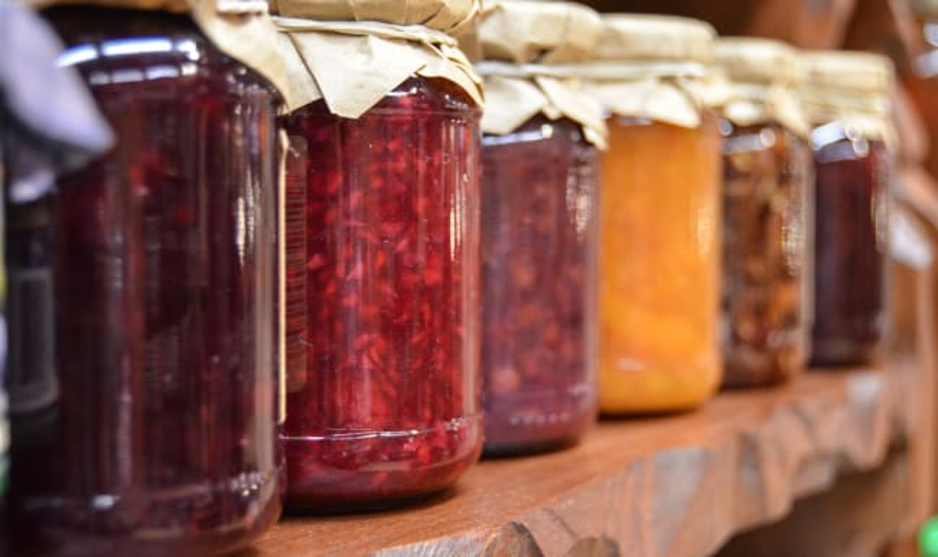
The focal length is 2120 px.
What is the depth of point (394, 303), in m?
0.530
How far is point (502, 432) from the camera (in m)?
0.607
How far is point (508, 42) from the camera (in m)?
0.607
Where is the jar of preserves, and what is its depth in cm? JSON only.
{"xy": [657, 217], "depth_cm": 69.5}
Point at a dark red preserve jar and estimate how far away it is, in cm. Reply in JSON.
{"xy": [383, 297], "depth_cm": 52.8}
